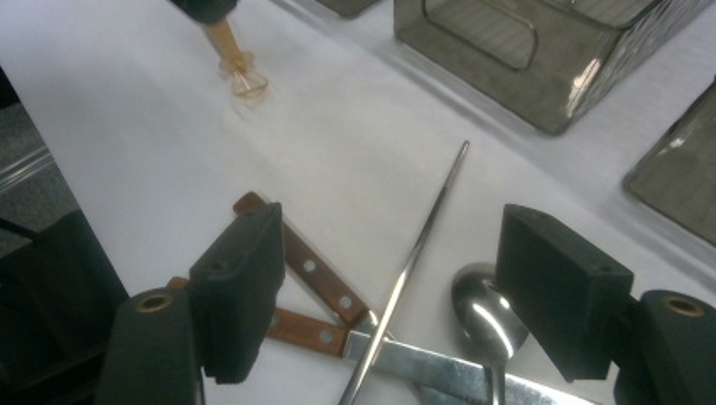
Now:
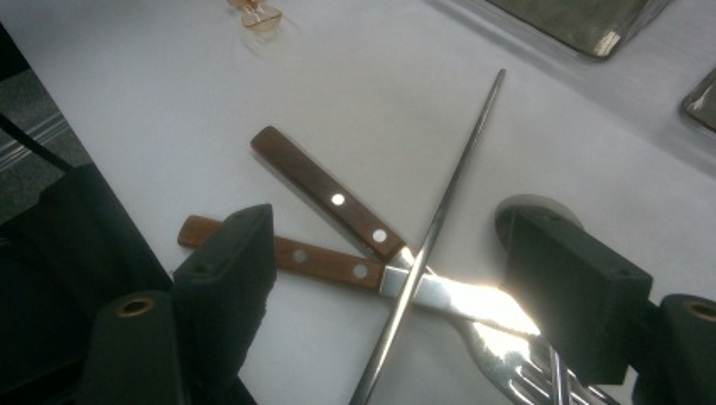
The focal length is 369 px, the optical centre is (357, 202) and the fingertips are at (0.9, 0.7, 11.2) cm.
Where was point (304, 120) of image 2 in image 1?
[284, 186]
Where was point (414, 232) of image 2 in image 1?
[378, 298]
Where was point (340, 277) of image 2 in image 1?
[307, 342]
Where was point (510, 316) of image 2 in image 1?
[461, 382]
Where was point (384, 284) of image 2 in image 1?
[347, 349]
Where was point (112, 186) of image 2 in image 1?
[100, 241]
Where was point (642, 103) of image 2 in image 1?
[590, 177]
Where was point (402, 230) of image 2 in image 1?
[367, 296]
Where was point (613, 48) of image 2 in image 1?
[566, 124]
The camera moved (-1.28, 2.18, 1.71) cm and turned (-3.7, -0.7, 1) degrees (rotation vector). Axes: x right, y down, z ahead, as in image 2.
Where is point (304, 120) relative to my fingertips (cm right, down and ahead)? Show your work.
In image 1: (284, 186)
Lens distortion: small
Corrected for the turn = (284, 186) rotated by (3.7, 0.7, -1) degrees = (288, 163)
Disparity in y = 163 - 120 = 43 px
Pixels from centre = 163 - 202 = -39 px
Depth = (focal length · move down - pixels from centre · move ahead) / disparity = (369 · 2.18 - (-39) · 1.71) / 43 = (804.42 - (-66.69)) / 43 = 871.11 / 43 = 20.3 cm
Right of the camera = (x - centre x) · depth / focal length = (304 - 357) · 20.3 / 369 = -2.9 cm
Down from the camera = (y - centre y) · depth / focal length = (120 - 202) · 20.3 / 369 = -4.5 cm
Offset = (right, down, depth) - fingertips = (-2.9, -4.5, 20.3) - (0.9, 0.7, 11.2) = (-3.8, -5.2, 9.1) cm
Between the fingers? no
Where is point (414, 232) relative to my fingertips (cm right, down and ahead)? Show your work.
In image 1: (378, 298)
Lens distortion: small
Corrected for the turn = (378, 298) rotated by (3.7, 0.7, -1) degrees = (384, 273)
Disparity in y = 273 - 232 = 41 px
Pixels from centre = 273 - 202 = 71 px
Depth = (focal length · move down - pixels from centre · move ahead) / disparity = (369 · 2.18 - 71 · 1.71) / 41 = (804.42 - 121.41) / 41 = 683.01 / 41 = 16.7 cm
Right of the camera = (x - centre x) · depth / focal length = (414 - 357) · 16.7 / 369 = 2.6 cm
Down from the camera = (y - centre y) · depth / focal length = (232 - 202) · 16.7 / 369 = 1.4 cm
Offset = (right, down, depth) - fingertips = (2.6, 1.4, 16.7) - (0.9, 0.7, 11.2) = (1.7, 0.7, 5.5) cm
Between the fingers? no
